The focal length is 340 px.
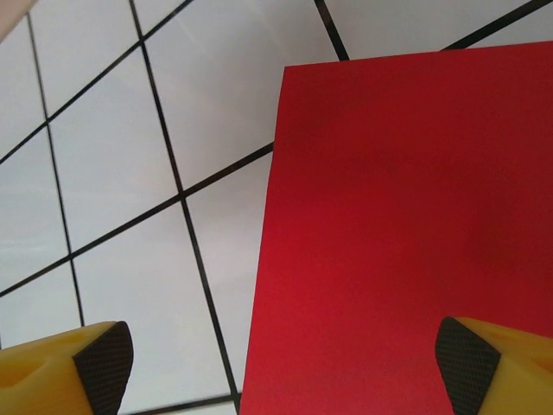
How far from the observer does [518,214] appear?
4.33 inches

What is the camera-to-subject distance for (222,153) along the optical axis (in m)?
0.167

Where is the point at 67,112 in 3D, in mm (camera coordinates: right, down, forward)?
(-141, -66, 228)

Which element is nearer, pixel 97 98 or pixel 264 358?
pixel 264 358

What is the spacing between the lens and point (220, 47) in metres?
0.171

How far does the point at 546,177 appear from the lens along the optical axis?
0.107 m

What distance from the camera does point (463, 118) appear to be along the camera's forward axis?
0.391 feet

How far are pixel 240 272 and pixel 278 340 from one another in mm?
34

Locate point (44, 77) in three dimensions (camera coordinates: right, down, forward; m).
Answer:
(-0.168, -0.097, 0.244)

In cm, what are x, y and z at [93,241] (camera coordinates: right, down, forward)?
(-11.2, 1.9, 20.8)

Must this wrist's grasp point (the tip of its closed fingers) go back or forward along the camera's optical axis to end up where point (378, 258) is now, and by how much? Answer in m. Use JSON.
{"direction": "forward", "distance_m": 0.036}

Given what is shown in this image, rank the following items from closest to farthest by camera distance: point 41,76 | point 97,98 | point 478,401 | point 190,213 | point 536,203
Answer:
1. point 478,401
2. point 536,203
3. point 190,213
4. point 97,98
5. point 41,76

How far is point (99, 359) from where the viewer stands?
0.079 m

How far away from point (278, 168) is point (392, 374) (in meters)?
0.093

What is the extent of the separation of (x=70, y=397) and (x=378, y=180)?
0.374ft

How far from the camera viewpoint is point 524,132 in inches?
4.35

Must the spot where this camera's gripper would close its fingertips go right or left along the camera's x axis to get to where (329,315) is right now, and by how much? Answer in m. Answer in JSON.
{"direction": "right", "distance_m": 0.019}

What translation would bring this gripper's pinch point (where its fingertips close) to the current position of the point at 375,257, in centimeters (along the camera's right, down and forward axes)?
(3.6, -1.7, 3.7)

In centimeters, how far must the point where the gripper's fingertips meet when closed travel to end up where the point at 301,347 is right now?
5.3

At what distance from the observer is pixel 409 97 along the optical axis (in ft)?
0.420

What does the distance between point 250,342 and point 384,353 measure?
5.8 centimetres

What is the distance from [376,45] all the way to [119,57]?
6.17 inches

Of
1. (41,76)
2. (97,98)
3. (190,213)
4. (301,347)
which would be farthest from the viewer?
(41,76)

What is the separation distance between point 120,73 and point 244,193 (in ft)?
0.390

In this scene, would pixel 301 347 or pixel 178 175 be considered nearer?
pixel 301 347

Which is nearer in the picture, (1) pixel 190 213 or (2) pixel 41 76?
(1) pixel 190 213

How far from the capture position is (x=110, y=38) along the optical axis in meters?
0.213
